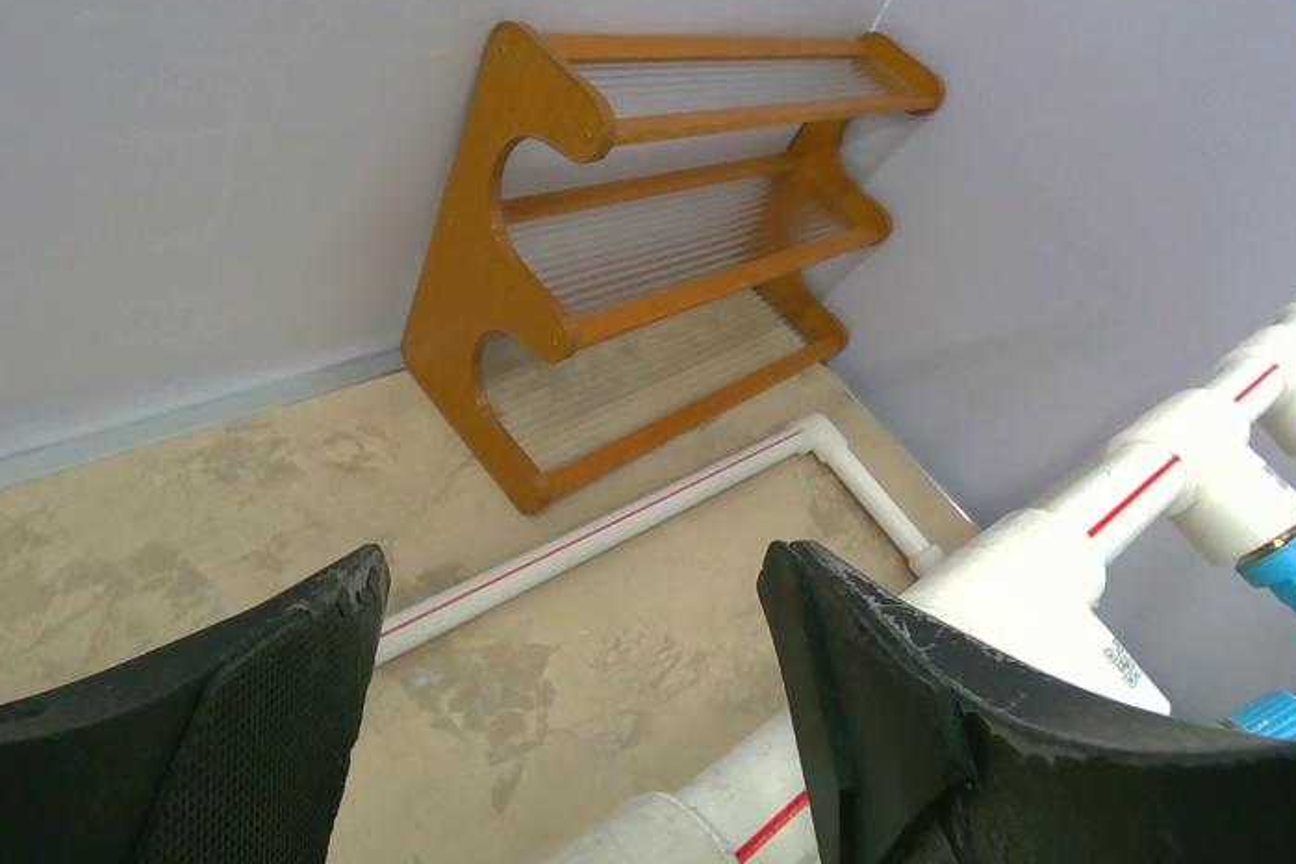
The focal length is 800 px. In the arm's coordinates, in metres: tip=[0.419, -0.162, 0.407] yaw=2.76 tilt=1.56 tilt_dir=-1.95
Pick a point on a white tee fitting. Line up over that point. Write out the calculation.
White tee fitting: pixel (1237, 507)
Where the gripper would land: below the picture
Error right in the picture ≈ 0.237 m
Error up in the picture ≈ 0.082 m
Picture right, in the arm's axes = (cos(yaw), sin(yaw)) = (cos(2.76), sin(2.76)) = (-0.928, 0.372)
Picture up, in the arm's axes = (-sin(yaw), cos(yaw)) = (-0.372, -0.928)
Move = error right × picture right + error up × picture up = 0.237 × (-0.928, 0.372) + 0.082 × (-0.372, -0.928) = (-0.250, 0.012) m
New position = tip + move = (0.419, -0.162) + (-0.250, 0.012) = (0.169, -0.150) m
Length of the move = √((-0.250)² + 0.012²) = 0.250 m
Lined up already (within 0.02 m)? 0.250 ≥ 0.02, so no
